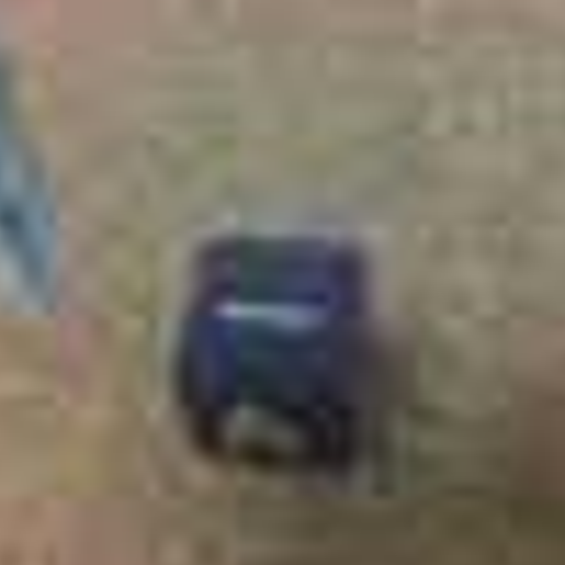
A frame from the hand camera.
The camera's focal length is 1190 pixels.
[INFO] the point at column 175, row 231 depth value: 0.30 meters
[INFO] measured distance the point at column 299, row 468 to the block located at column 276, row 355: 0.04 meters
